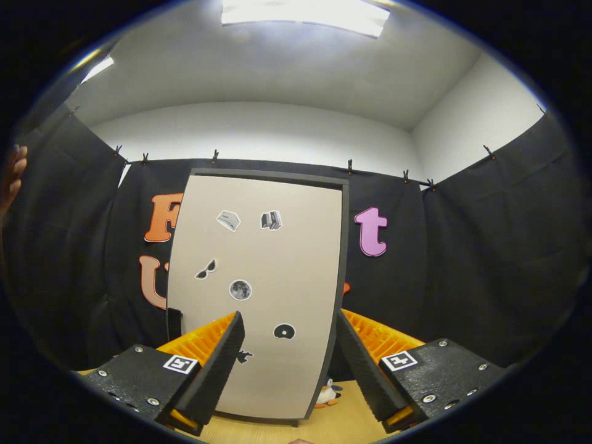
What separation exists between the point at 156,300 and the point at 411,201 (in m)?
1.33

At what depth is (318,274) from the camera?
38.1cm

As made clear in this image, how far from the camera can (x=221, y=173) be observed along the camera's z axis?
1.454 feet

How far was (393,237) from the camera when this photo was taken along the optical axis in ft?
2.71

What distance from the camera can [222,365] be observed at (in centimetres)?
8.0

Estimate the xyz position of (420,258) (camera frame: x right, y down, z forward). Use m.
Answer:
(0.582, 0.188, 0.798)

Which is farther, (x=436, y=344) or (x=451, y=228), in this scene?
(x=451, y=228)

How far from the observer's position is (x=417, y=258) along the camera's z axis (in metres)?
0.80

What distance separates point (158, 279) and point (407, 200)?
1250 millimetres

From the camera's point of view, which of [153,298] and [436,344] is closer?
[436,344]

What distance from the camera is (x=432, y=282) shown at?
725mm

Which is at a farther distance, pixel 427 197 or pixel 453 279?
pixel 427 197

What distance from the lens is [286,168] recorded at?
89.0 cm

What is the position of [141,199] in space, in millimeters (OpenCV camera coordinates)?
(-770, -140, 792)

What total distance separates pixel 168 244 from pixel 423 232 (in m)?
1.18

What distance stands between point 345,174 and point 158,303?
1.12m

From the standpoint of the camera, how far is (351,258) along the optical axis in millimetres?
794

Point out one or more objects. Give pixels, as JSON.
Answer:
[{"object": "light wooden floor", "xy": [341, 420]}, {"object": "shoe cabinet door", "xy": [261, 277]}]
